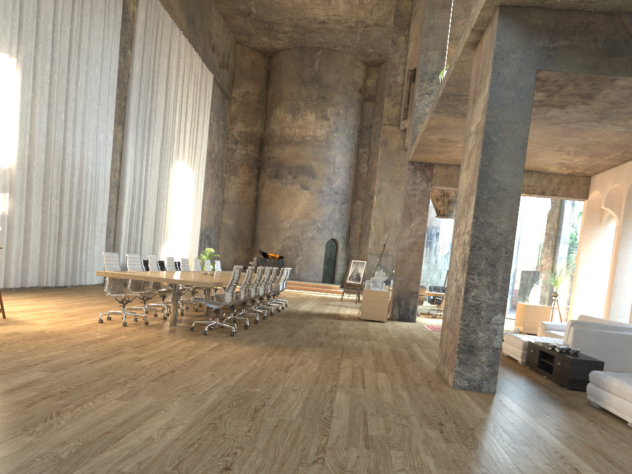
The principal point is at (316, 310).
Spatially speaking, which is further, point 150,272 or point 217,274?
point 217,274

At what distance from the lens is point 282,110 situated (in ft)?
87.6

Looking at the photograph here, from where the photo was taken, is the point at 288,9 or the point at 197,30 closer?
the point at 197,30

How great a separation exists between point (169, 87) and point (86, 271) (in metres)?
7.72

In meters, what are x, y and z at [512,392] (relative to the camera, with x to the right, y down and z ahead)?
(2.09, 0.87, 5.77)

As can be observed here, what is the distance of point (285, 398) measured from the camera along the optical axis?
453 cm

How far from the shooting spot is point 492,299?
5.55 meters

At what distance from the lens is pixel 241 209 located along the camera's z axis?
27709 millimetres

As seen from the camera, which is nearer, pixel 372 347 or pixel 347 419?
pixel 347 419

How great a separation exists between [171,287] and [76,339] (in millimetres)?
4219

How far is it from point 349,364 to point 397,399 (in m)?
1.60

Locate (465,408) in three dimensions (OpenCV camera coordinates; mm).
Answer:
(1318, 872, 4797)

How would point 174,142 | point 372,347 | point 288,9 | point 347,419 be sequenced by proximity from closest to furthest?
point 347,419 < point 372,347 < point 174,142 < point 288,9

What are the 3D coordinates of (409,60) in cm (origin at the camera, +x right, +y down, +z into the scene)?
(332, -889, 1927)

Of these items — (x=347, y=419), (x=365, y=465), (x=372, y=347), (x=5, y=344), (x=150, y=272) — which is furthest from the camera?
(x=150, y=272)

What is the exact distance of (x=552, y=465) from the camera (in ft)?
11.5

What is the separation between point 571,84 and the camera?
5.63m

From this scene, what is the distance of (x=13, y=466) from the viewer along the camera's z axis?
264 centimetres

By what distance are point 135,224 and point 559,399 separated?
1395 cm

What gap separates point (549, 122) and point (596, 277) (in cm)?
542

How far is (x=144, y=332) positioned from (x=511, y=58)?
5.48m

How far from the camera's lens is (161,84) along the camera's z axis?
17399mm

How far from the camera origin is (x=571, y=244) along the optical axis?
92.5 feet
